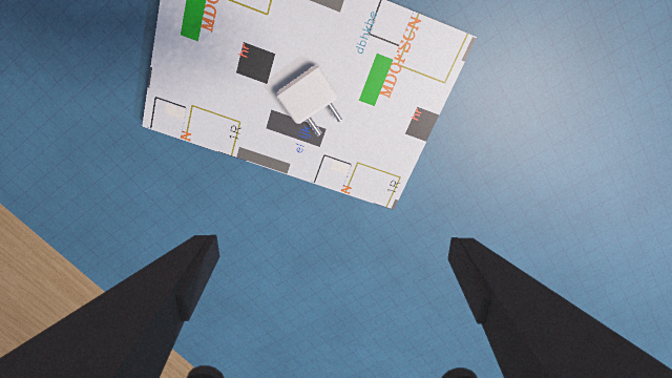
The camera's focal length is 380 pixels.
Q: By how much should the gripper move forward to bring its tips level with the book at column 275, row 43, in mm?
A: 191
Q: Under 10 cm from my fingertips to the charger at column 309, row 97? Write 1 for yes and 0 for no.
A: 0
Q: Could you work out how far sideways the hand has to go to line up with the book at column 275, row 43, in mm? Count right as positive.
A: -42
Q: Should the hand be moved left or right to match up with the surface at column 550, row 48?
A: right
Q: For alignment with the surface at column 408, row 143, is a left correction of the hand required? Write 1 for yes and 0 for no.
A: 0
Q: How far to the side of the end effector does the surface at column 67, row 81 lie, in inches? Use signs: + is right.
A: -8.1
